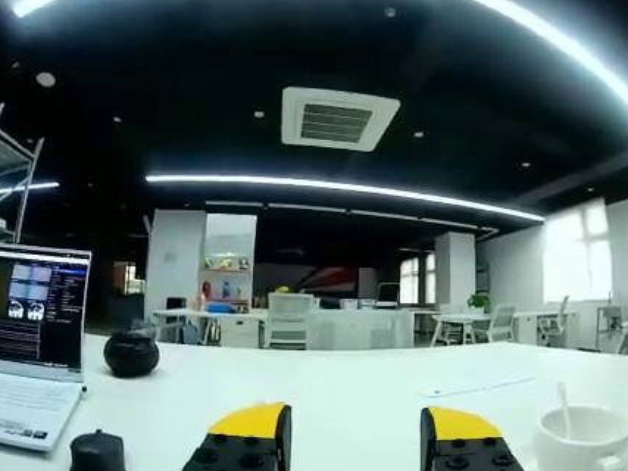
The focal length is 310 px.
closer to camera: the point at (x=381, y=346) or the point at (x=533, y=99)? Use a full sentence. Looking at the point at (x=381, y=346) and the point at (x=533, y=99), what sits nearer the lens is the point at (x=381, y=346).
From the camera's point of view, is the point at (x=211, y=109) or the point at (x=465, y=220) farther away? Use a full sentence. Of the point at (x=465, y=220) and the point at (x=211, y=109), the one sitting further away is the point at (x=465, y=220).
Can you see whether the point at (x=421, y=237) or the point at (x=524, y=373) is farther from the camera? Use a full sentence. Comparing the point at (x=524, y=373) and the point at (x=421, y=237), the more distant object is the point at (x=421, y=237).
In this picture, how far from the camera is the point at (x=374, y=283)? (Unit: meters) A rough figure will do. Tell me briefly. The depth at the point at (x=374, y=283) is 5.3 metres.
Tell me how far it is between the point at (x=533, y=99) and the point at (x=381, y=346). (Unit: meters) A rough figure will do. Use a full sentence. The distance of the point at (x=533, y=99) from the point at (x=381, y=346) is about 2.4 metres.
